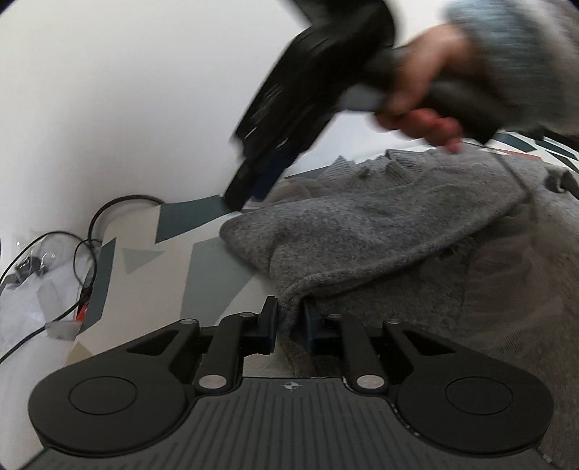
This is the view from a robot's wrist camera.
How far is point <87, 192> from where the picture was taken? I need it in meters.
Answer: Roughly 0.306 m from the viewpoint.
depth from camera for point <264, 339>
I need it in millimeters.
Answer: About 94 mm from the camera.
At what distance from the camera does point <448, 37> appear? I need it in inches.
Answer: Around 4.2 in.
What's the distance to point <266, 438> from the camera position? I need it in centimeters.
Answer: Close to 4.2 cm.
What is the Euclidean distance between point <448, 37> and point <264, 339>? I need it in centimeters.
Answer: Straight line: 19.2 cm.
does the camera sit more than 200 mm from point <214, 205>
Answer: yes
